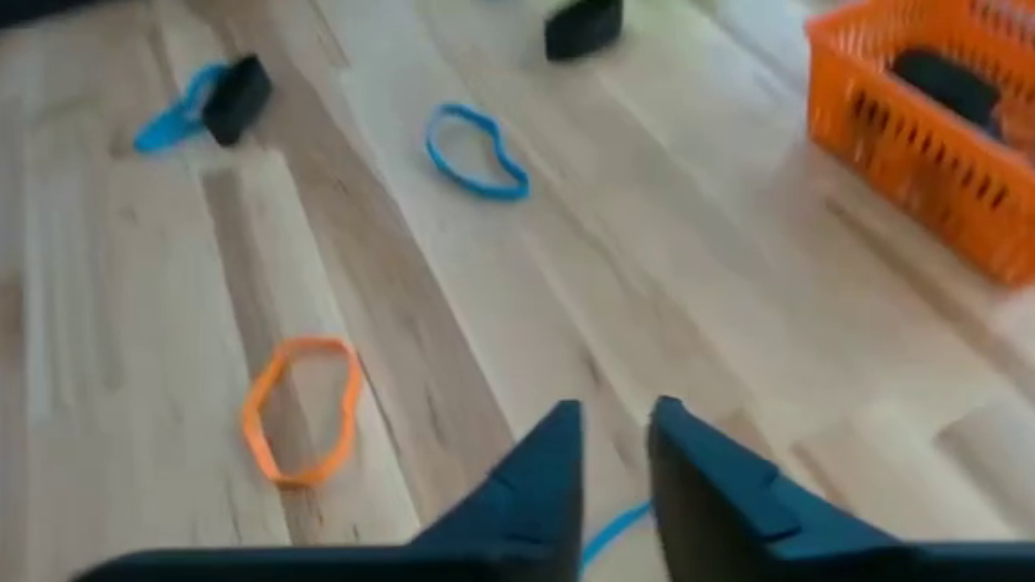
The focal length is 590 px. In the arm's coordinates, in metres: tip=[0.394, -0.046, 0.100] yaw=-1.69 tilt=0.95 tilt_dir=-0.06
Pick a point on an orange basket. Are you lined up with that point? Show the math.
Orange basket: pixel (1019, 221)
Where the gripper would land, going straight down: (621, 551)
Gap right in the image: about 0.157 m
Gap up in the image: about 0.109 m
Image right, in the arm's axes = (cos(yaw), sin(yaw)) = (cos(-1.69), sin(-1.69)) = (-0.119, -0.993)
Image up, in the arm's axes = (-sin(yaw), cos(yaw)) = (0.993, -0.119)
Move = gap right * image right + gap up * image up = 0.157 * (-0.119, -0.993) + 0.109 * (0.993, -0.119) = (0.090, -0.169) m
Target = tip + move = (0.394, -0.046) + (0.090, -0.169) = (0.484, -0.215) m
Length of the move = sqrt(0.090^2 + (-0.169)^2) = 0.191 m
Lined up (within 0.02 m)? 0.191 >= 0.02, so no
